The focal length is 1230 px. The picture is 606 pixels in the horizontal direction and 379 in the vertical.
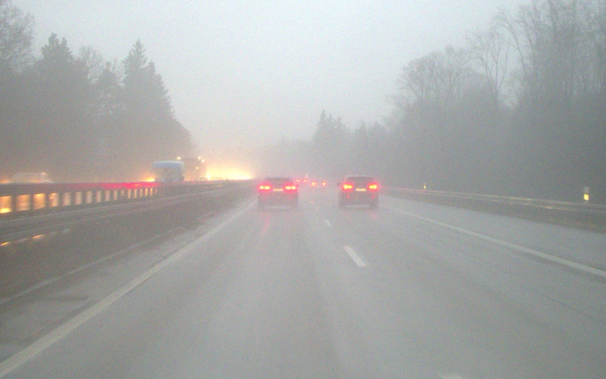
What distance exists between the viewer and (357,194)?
2340 inches

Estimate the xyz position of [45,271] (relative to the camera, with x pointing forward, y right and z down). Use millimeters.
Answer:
(17046, -3563, 1125)

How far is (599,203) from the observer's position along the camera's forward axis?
131 feet

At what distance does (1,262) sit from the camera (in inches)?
628

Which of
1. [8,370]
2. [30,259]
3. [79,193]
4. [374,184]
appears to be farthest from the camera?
[374,184]

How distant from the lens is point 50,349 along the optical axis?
10.7 metres

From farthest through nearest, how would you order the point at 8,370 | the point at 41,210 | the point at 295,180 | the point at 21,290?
the point at 295,180, the point at 41,210, the point at 21,290, the point at 8,370

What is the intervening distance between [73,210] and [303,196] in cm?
3190

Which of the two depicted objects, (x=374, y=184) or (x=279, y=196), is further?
(x=374, y=184)

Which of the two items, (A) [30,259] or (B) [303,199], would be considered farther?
(B) [303,199]

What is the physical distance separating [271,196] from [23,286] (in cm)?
4093

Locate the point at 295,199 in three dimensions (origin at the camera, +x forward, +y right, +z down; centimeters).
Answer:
(5578, -33, 48)

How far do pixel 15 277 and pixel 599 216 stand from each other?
27.7 metres

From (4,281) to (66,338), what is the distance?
3652 mm

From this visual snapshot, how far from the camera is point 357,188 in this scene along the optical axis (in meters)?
59.6

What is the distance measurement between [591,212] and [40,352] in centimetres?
3191

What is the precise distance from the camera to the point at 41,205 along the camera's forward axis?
21.3 m

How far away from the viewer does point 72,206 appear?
24.0 metres

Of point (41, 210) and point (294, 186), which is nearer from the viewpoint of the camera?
point (41, 210)

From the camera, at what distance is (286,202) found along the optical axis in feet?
182

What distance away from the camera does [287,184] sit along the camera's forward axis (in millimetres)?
55490

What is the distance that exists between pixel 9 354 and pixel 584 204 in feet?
106

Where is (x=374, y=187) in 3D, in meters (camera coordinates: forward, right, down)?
(59.48, 3.46, -0.10)
